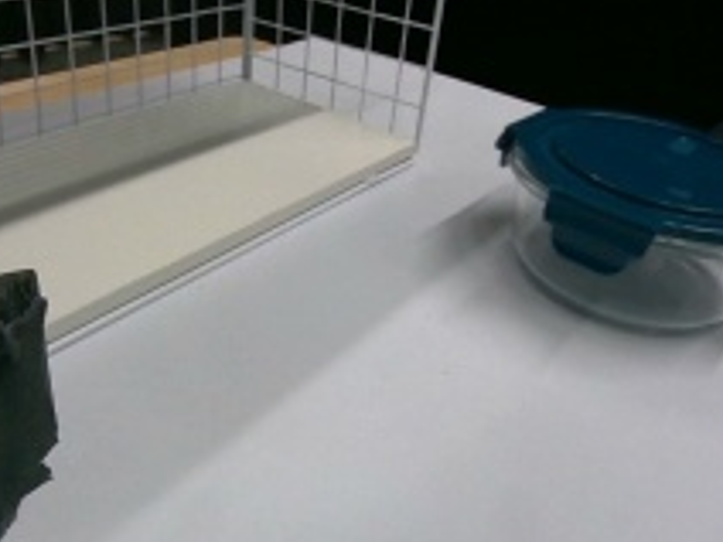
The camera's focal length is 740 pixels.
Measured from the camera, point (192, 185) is 40.9 cm away.
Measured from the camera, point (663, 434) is 30.4 cm away.
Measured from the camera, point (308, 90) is 60.7 cm away.
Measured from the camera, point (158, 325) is 32.3 cm away.
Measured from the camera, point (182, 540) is 23.1 cm away.
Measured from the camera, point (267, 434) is 27.5 cm away.
